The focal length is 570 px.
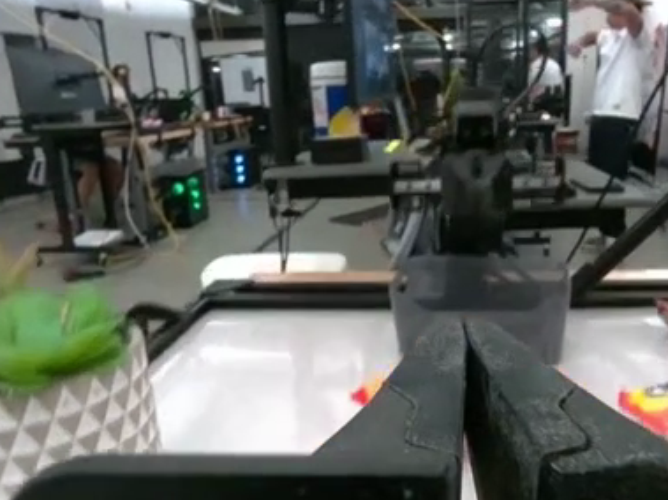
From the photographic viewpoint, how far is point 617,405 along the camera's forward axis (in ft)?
1.612

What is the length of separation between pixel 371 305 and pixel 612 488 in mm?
747

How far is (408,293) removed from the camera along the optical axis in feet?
2.043

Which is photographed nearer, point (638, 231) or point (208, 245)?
point (638, 231)

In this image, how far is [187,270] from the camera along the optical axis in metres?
3.825

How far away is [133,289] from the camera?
138.06 inches

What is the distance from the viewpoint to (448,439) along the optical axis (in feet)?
0.202

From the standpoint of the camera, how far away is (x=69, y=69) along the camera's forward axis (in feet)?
14.348

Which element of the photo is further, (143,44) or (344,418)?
(143,44)

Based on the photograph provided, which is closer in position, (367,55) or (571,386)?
(571,386)

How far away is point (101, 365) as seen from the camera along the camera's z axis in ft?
1.234

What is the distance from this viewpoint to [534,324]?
56.8cm

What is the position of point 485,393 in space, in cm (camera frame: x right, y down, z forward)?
(2.1, 2.0, 7.8)

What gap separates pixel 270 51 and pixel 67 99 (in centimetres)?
370.3

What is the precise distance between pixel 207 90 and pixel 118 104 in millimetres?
1038

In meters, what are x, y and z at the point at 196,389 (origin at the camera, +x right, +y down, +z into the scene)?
(-0.138, 0.143, 0.605)

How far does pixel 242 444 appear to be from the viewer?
1.646 feet

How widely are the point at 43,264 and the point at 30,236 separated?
558mm

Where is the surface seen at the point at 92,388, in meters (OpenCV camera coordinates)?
(-0.146, 0.085, 0.370)

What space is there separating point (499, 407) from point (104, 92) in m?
4.959

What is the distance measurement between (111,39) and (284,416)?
18.711 feet

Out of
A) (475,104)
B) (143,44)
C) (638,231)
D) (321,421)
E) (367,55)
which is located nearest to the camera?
(321,421)

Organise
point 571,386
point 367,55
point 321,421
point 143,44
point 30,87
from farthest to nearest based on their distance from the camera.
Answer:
1. point 143,44
2. point 30,87
3. point 367,55
4. point 321,421
5. point 571,386
